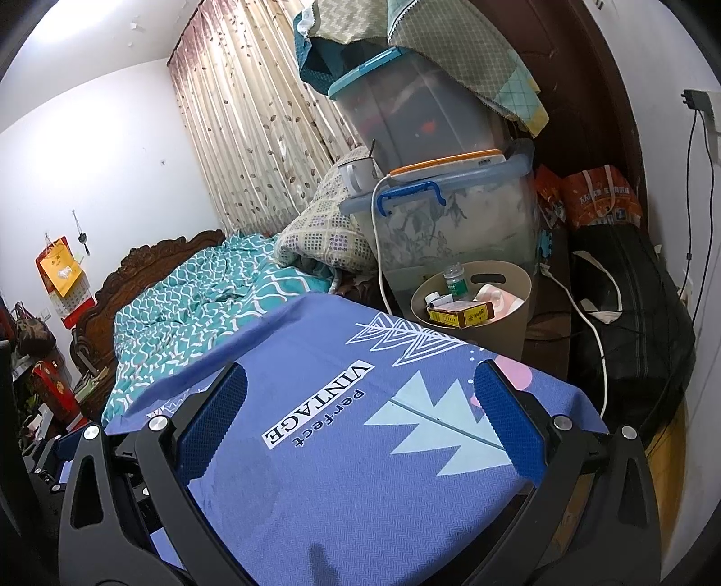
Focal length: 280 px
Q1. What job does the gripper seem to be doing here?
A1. It seems to be handling the small items kept in the bin on the table.

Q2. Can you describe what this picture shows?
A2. A gripper is held over a table with a blue printed cloth and a small bin of items, in a bedroom with a bed, patterned curtains and stacked plastic storage boxes.

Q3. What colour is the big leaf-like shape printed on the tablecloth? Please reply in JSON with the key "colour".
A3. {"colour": "light blue"}

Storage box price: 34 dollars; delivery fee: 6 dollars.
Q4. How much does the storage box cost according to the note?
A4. The storage box costs 34 dollars.

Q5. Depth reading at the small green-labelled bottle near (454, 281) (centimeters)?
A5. 52.3

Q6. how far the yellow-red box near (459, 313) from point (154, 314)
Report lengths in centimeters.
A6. 195.9

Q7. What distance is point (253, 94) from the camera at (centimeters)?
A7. 147.9

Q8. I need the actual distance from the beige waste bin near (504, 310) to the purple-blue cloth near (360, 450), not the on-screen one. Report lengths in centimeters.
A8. 31.2

